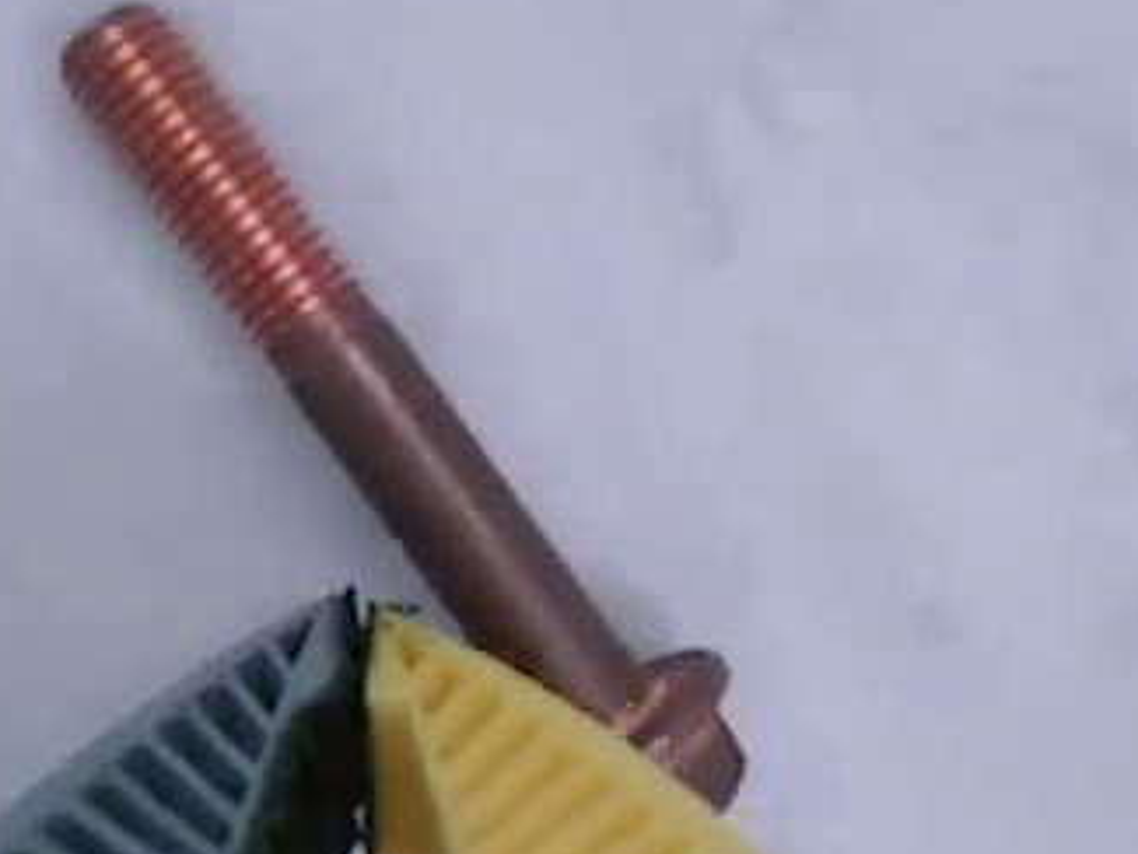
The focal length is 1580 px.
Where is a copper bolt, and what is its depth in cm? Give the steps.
Position in the image: (355, 372)
Edges: (70, 39), (726, 804)
Apparent size = sqrt((726 - 70)^2 + (804 - 39)^2) = 1008 px
Real size ≈ 8.0 cm
Distance from the camera = focal length * real size / apparent size = 1580 * 8.0 / 1008 = 12.5 cm
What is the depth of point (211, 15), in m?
0.125
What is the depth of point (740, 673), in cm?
13.2
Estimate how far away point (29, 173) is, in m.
0.129
